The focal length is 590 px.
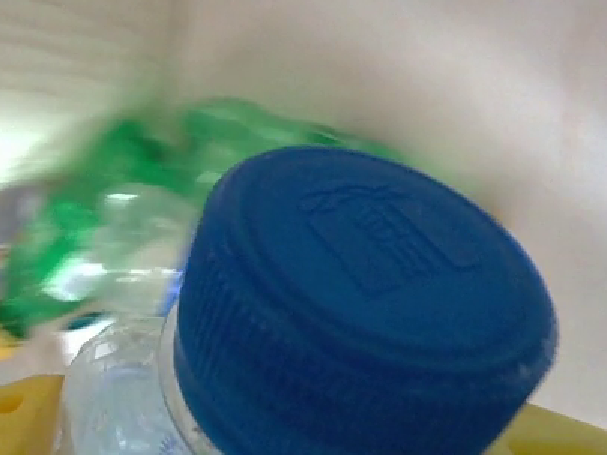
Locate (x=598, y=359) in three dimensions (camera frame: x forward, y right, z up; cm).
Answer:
(28.3, 13.2, -5.9)

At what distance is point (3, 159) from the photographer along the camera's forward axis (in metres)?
0.278

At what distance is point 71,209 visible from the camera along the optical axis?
0.312 m

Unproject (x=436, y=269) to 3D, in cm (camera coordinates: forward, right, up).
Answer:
(6.4, 1.4, -0.4)

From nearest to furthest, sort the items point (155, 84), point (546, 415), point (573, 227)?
point (546, 415) → point (573, 227) → point (155, 84)

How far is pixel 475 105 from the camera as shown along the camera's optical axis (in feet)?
0.949

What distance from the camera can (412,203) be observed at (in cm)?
7.1

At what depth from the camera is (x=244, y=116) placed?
0.944ft

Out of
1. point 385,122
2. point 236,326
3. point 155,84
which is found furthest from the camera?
point 155,84

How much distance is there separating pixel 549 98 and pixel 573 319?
0.331 ft

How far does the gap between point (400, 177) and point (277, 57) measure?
268mm

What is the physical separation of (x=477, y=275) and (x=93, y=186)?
0.930 feet

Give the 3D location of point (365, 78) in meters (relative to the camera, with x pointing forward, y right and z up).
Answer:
(0.308, 0.032, 0.077)

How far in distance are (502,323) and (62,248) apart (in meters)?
0.291

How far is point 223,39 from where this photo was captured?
0.337 m

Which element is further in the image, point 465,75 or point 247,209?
point 465,75

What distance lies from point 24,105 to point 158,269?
118mm

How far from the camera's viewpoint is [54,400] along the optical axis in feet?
0.268

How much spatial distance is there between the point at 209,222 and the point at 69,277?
0.280 metres

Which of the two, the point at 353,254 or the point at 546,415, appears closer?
the point at 353,254

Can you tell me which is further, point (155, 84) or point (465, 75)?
point (155, 84)

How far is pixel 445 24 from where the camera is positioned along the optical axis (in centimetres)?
28.9

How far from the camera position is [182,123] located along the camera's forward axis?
307mm
